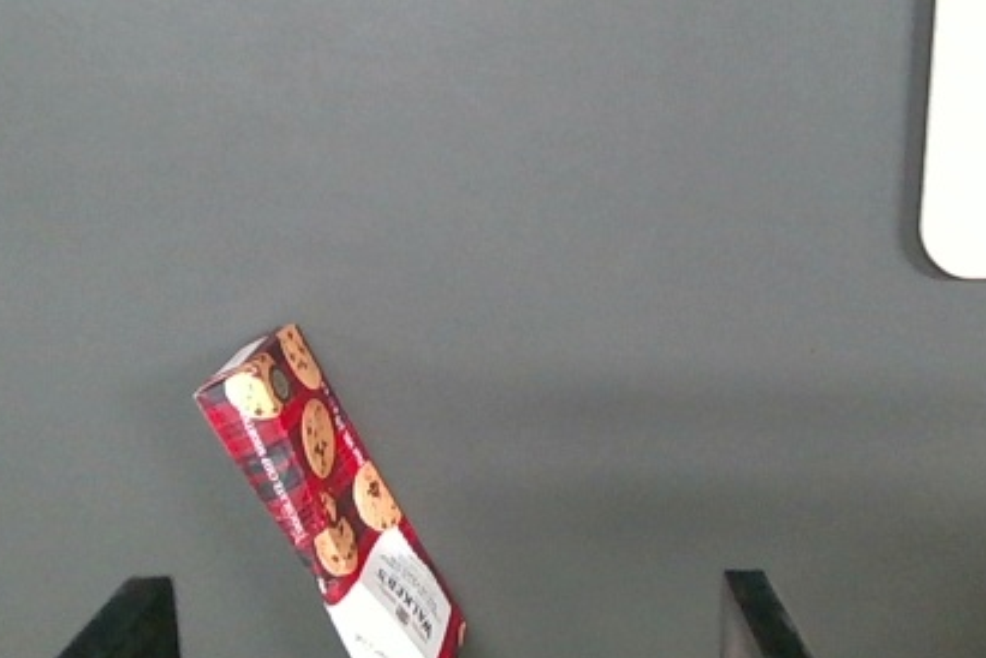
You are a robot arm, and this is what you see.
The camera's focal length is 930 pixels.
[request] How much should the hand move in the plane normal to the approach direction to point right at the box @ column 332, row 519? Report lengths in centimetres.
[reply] Shift 9.2 centimetres left and 15.3 centimetres down.
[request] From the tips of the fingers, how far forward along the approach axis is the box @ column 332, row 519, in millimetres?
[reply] The box @ column 332, row 519: 369 millimetres.
